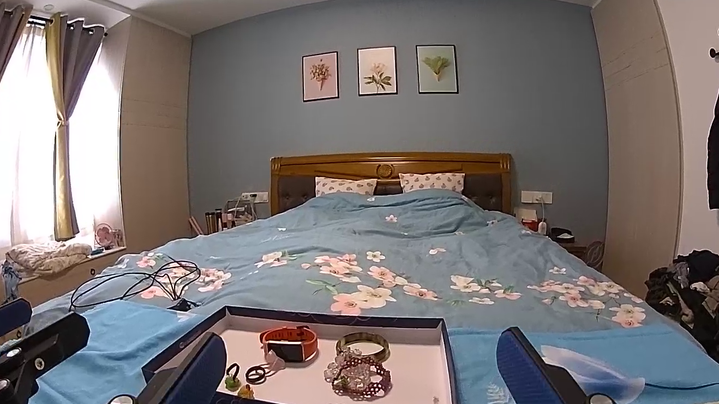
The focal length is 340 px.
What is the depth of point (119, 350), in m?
0.337
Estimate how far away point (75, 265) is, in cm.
164.7
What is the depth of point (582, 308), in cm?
64.7
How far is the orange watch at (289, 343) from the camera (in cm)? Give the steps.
True size ≈ 6.4 cm
Edge pixels: (261, 346), (317, 342)
Apparent size = √((317 − 261)² + (346 − 342)²) = 56 px
Depth = focal length × true size ÷ apparent size = 340 × 6.4 ÷ 56 = 38.9 cm
